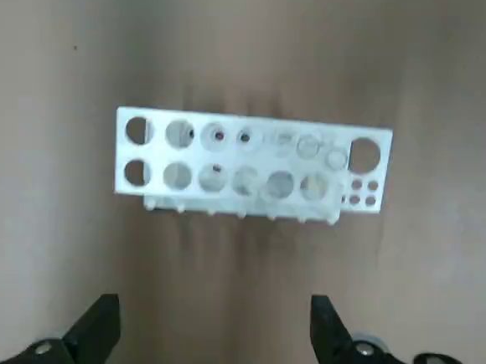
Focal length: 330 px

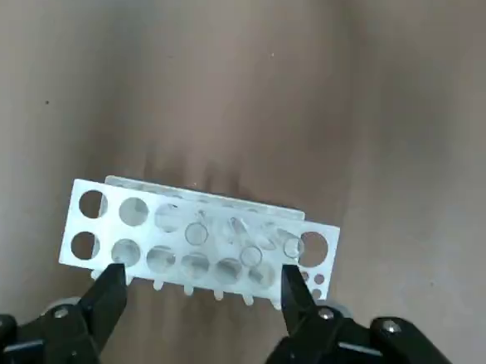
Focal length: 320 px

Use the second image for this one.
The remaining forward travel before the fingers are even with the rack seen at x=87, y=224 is 96 mm.
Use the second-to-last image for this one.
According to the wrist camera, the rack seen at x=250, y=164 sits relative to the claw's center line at 61 mm up.
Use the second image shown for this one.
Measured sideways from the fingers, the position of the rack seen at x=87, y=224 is 100 mm to the left.
